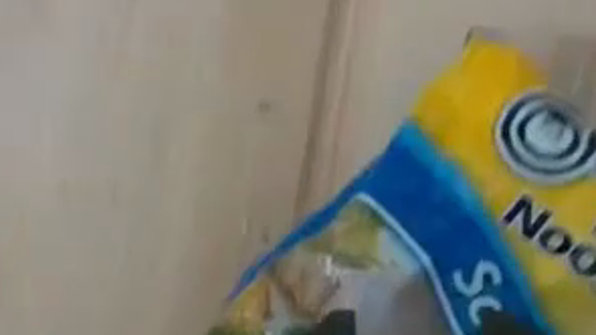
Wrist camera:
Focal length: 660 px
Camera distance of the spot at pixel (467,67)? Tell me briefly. I'd say 14.8 centimetres.
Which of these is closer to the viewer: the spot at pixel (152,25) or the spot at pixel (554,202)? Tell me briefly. The nearer one is the spot at pixel (554,202).
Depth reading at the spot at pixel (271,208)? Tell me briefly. Somewhere near 17.7 centimetres.
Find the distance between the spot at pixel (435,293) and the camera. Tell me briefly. The camera is 12.7 centimetres from the spot at pixel (435,293).
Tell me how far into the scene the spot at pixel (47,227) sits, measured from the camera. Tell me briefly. Somewhere near 19.0 centimetres.
